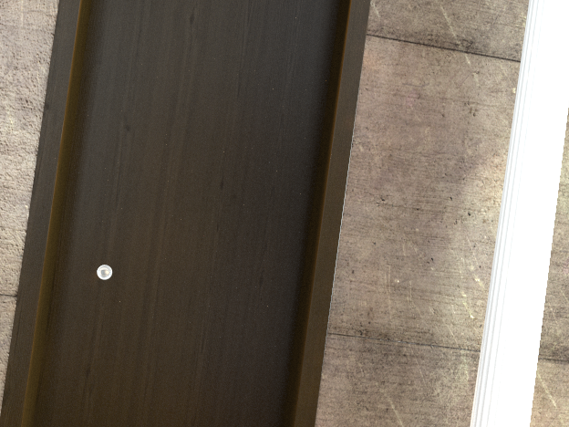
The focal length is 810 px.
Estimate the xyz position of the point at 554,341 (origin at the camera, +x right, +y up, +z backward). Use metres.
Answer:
(0.94, -0.44, -2.78)

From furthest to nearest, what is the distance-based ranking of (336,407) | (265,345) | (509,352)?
1. (265,345)
2. (336,407)
3. (509,352)

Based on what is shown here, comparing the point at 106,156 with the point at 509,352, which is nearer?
the point at 509,352

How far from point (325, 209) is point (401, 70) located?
1.76ft

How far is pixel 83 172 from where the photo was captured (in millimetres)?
2808

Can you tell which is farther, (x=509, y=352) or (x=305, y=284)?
(x=305, y=284)

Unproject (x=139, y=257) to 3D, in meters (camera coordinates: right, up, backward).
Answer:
(-0.50, -0.15, -2.83)

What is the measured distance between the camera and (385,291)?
8.86 ft

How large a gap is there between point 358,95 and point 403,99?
15 centimetres

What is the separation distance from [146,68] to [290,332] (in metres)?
1.06

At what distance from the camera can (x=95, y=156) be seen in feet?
9.23

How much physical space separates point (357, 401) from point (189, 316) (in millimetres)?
660

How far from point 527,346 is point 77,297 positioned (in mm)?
1504

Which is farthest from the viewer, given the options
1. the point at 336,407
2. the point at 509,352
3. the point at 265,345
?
the point at 265,345

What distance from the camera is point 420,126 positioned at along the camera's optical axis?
273 centimetres

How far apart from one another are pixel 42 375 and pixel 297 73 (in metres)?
1.38

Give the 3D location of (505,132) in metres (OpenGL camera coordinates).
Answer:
(0.76, 0.28, -2.77)

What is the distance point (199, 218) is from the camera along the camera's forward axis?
2.86 m

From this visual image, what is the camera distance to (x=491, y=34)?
277 centimetres

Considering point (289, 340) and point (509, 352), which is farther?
point (289, 340)

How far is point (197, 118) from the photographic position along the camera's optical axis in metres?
2.86

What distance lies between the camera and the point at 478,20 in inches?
109

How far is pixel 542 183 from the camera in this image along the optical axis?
2457 millimetres
